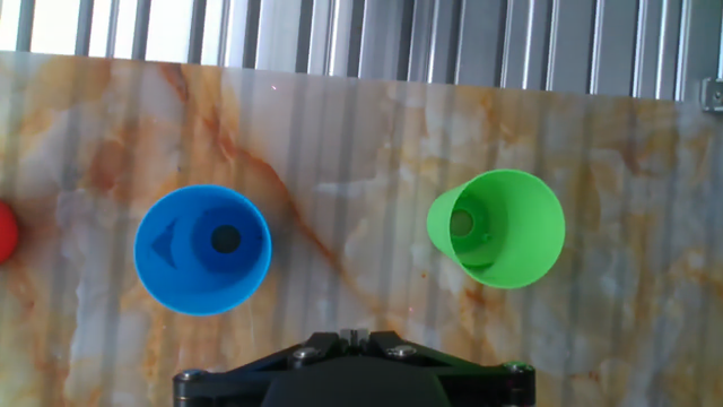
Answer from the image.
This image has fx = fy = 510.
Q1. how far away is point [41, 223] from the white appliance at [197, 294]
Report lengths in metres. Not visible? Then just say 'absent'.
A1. absent

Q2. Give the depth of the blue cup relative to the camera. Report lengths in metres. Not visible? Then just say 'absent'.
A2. 0.380 metres.

